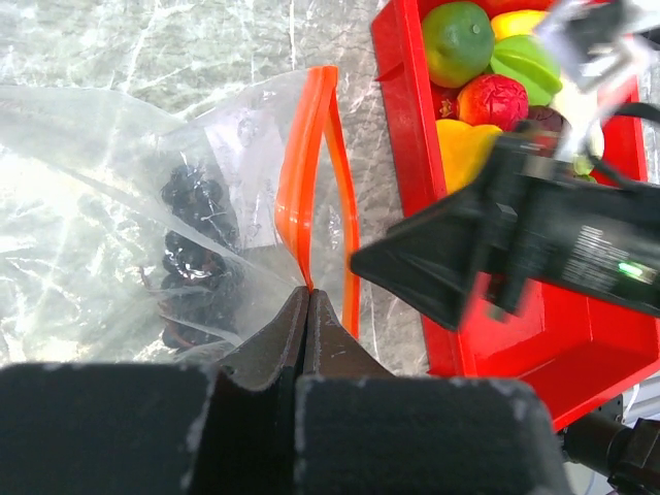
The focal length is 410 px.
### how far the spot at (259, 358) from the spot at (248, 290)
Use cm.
around 25.9 cm

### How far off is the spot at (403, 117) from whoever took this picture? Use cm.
around 35.7 cm

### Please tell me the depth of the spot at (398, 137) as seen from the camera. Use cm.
around 37.3 cm

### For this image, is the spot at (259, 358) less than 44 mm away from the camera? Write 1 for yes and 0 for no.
0

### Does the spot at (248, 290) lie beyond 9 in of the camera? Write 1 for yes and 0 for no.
1

